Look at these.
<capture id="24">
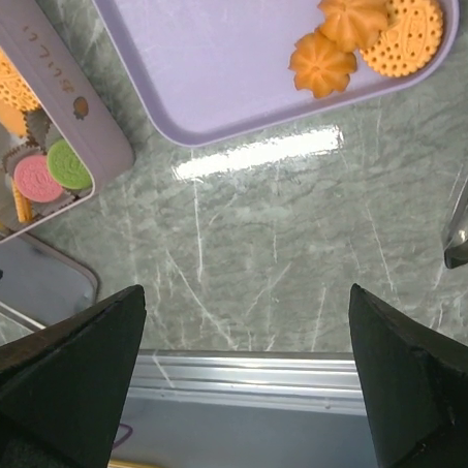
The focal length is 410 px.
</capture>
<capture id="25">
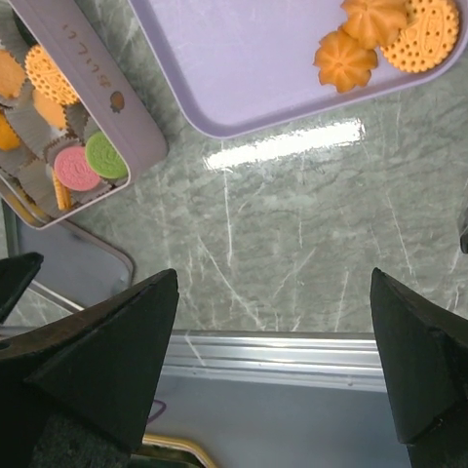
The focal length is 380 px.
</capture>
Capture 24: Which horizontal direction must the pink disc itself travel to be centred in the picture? Right.
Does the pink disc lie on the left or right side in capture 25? Left.
